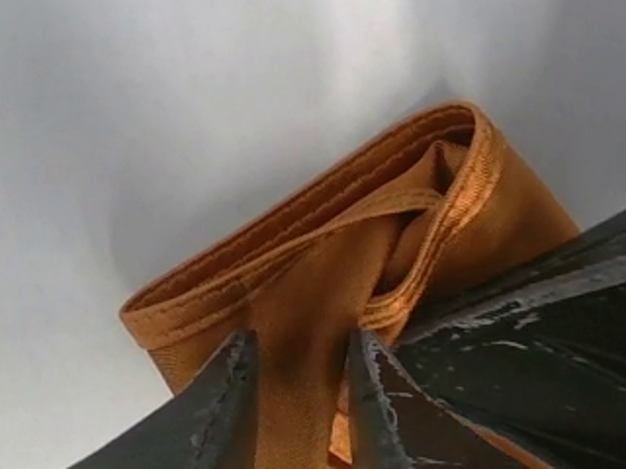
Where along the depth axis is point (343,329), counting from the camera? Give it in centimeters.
15.0 cm
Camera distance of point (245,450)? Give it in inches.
5.1 in
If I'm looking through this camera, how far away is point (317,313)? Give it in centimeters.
15.0 cm
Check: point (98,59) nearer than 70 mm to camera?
no
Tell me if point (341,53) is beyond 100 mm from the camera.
yes
